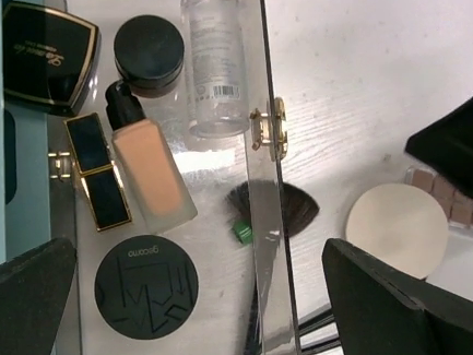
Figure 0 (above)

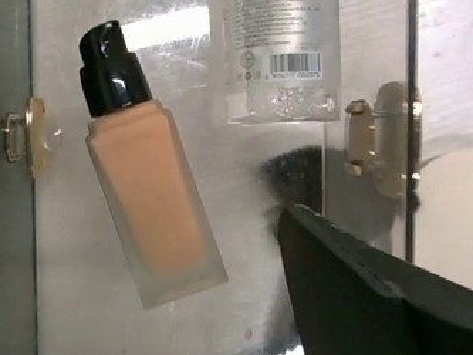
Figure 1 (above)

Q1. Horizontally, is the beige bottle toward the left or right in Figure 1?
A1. Left.

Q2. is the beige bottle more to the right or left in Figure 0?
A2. Left.

